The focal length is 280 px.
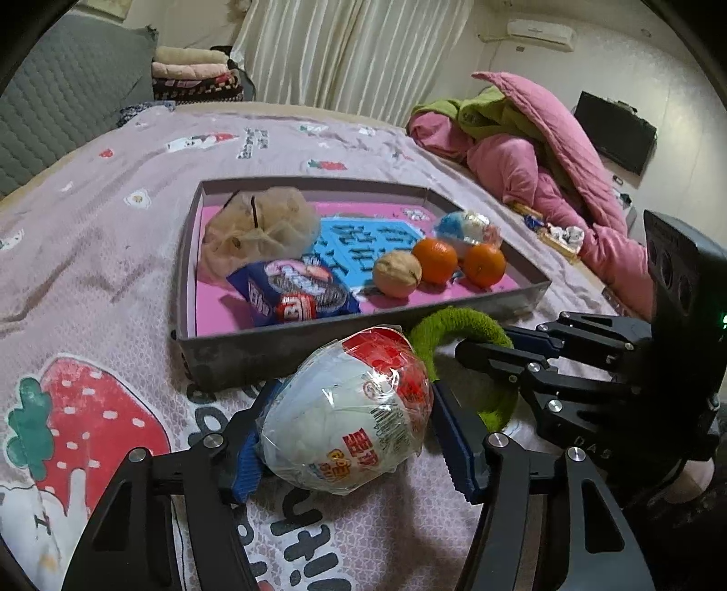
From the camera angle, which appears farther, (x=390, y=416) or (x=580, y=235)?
(x=580, y=235)

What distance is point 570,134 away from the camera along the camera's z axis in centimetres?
50.8

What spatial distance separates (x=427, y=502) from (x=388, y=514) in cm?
2.0

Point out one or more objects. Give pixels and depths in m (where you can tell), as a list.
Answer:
- grey tray [254, 350]: 0.118 m
- blue cookie packet [295, 296]: 0.131 m
- wrapped red-and-white toy egg [350, 409]: 0.078 m
- walnut [396, 274]: 0.180 m
- beige mesh pouch [259, 227]

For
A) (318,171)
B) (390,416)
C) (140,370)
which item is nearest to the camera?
(390,416)

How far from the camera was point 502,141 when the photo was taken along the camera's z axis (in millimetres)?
615

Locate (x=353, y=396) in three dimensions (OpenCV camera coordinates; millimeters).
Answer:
(-2, 25, 80)

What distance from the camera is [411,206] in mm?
360

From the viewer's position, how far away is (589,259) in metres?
0.470

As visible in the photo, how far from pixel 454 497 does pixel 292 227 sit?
7.44 inches

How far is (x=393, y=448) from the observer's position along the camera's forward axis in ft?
0.266

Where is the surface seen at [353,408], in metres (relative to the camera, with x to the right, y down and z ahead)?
(-0.002, 0.028, 0.078)

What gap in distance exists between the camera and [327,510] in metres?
0.095

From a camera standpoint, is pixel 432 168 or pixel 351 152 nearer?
pixel 351 152

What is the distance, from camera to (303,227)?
187 millimetres

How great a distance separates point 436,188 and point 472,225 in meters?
0.304

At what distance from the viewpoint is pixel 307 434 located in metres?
0.075

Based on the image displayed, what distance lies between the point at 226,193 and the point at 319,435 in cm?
27.7
